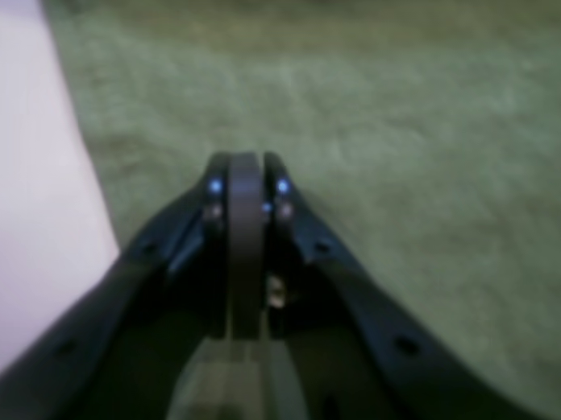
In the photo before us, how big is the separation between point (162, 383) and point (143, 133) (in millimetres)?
83

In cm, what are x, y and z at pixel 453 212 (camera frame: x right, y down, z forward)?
(4.8, 0.0, 12.6)

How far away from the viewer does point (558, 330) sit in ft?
0.39

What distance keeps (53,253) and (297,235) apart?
0.279 ft

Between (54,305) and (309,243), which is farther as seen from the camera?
(54,305)

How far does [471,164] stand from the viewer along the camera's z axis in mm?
130

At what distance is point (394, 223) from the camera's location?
4.99 inches

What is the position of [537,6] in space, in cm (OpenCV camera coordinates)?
(7.9, -6.3, 14.1)

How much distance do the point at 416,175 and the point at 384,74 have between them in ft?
0.11

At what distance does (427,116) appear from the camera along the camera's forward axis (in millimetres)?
134

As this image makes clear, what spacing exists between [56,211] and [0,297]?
0.104 ft

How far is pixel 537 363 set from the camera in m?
0.12

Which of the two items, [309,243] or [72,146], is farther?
[72,146]

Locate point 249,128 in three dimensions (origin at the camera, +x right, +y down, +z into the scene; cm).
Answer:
(-1.0, -2.6, 13.8)

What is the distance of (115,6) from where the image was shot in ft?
0.49

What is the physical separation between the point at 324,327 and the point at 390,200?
0.06 metres

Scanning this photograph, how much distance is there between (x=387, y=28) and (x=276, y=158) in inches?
2.49

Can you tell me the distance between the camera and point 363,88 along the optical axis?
0.14 meters

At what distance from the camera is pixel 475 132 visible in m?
0.13

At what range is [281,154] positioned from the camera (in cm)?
13.4
